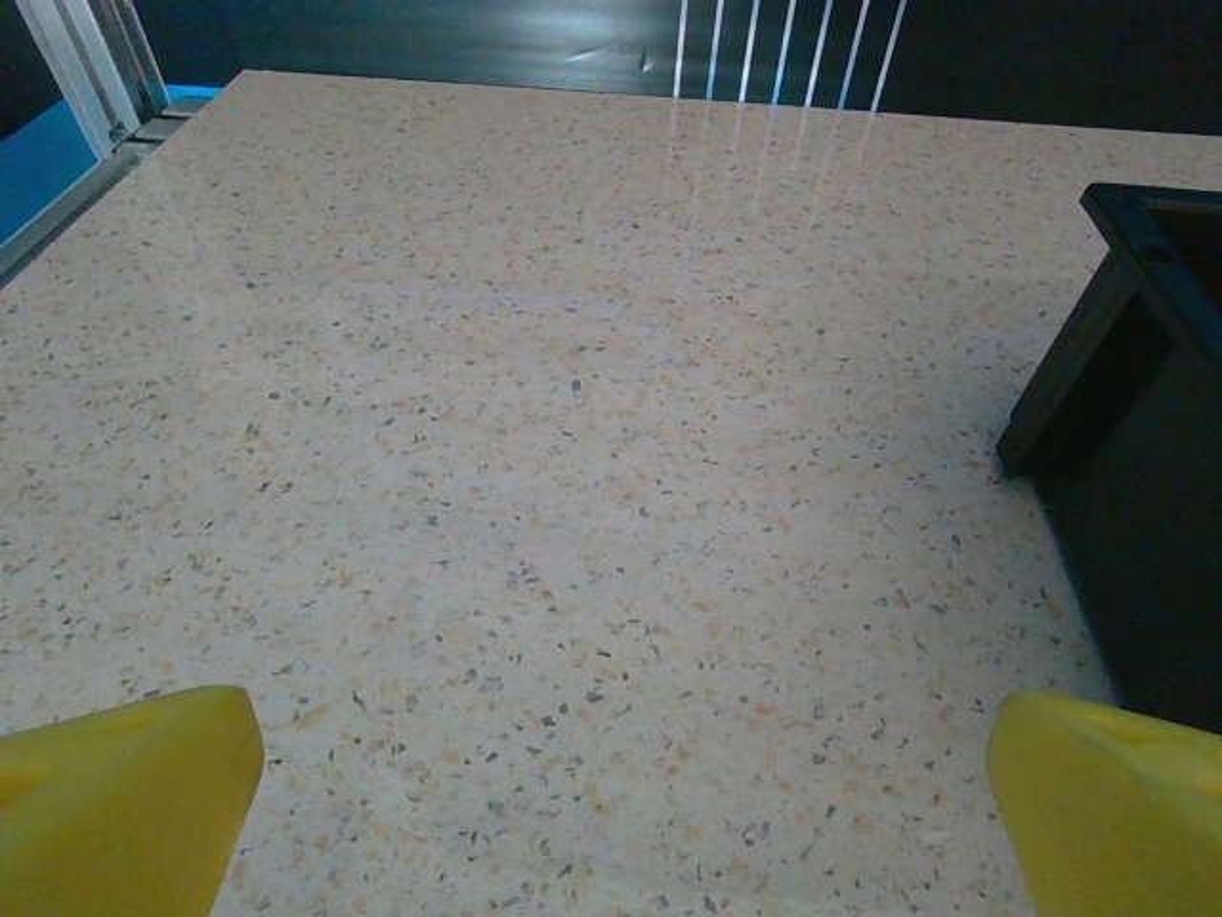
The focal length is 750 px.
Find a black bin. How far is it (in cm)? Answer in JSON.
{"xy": [1146, 480], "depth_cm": 17.5}
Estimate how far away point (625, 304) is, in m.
0.28
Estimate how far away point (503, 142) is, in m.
0.37
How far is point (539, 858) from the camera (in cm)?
15.3
